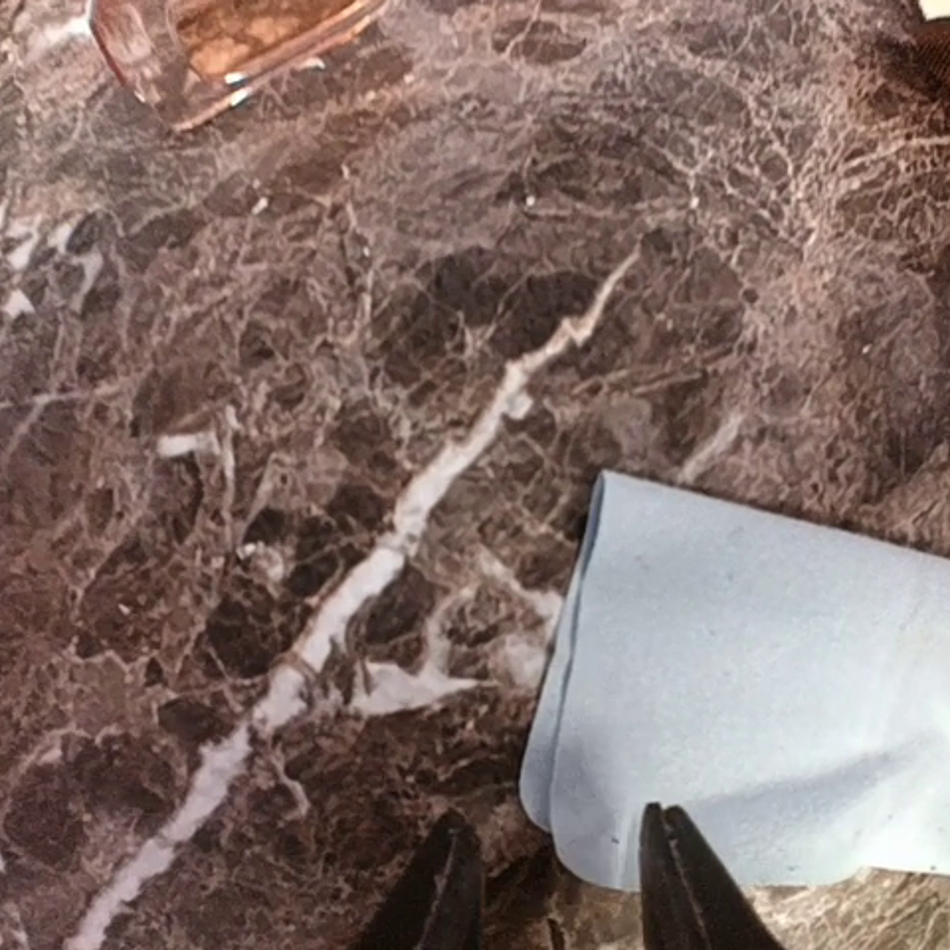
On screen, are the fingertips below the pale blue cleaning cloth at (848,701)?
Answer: Yes.
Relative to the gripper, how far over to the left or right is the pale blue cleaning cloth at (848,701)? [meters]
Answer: 0.054 m right.
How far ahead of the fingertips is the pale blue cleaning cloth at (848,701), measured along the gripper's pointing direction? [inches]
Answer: 1.0 in.
